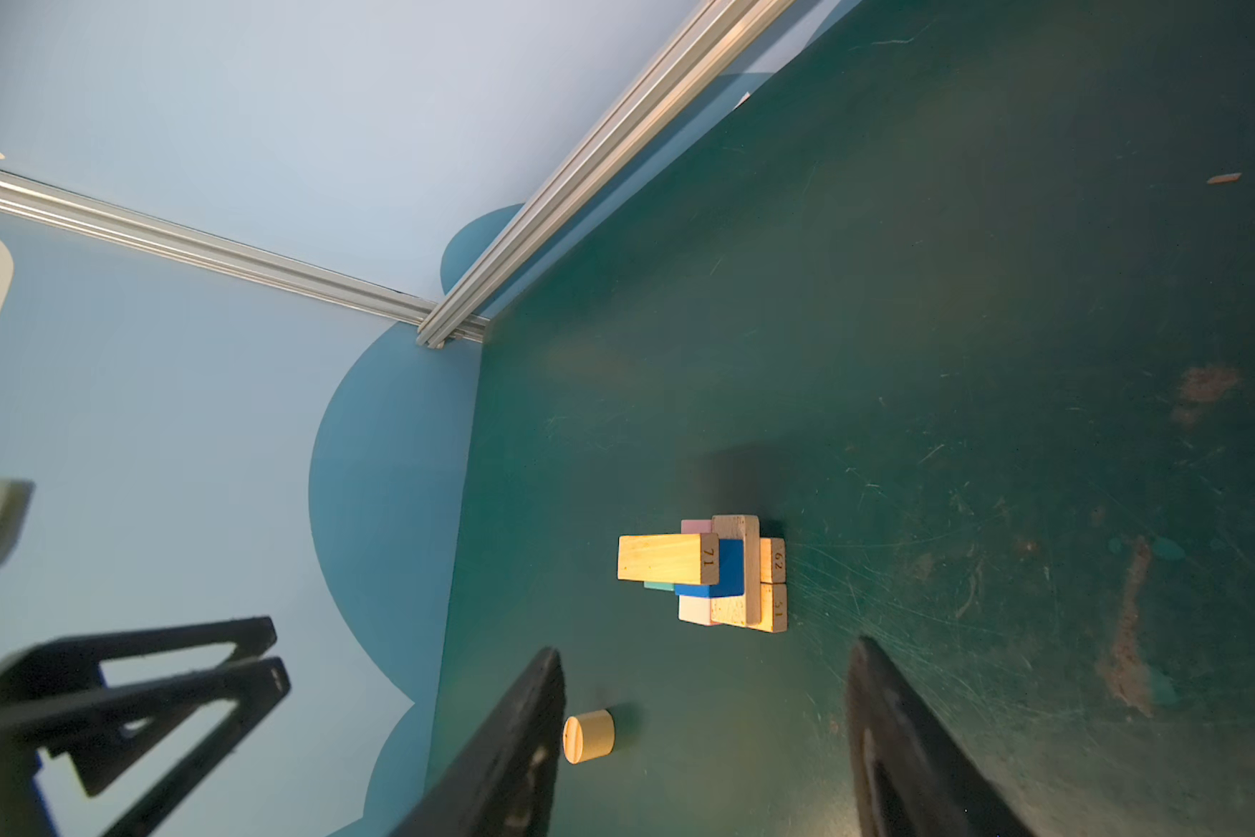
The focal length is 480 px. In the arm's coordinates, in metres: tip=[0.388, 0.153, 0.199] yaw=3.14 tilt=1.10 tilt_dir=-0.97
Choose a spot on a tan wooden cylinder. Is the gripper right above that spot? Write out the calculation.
Tan wooden cylinder: at (589, 729)
Where the gripper would land: (999, 620)
Offset right in the image ≈ -0.301 m
Offset up in the image ≈ -0.083 m
Image right, in the arm's axes = (cos(yaw), sin(yaw)) = (cos(3.14), sin(3.14)) = (-1.000, 0.002)
Image up, in the arm's axes = (-sin(yaw), cos(yaw)) = (-0.002, -1.000)
Move = offset right * image right + offset up * image up = -0.301 * (-1.000, 0.002) + (-0.083) * (-0.002, -1.000) = (0.301, 0.082) m
Goal = tip + move = (0.388, 0.153) + (0.301, 0.082) = (0.689, 0.235) m
Length of the move = sqrt(0.301^2 + 0.082^2) = 0.312 m
Lined up (within 0.02 m)? 0.312 >= 0.02, so no
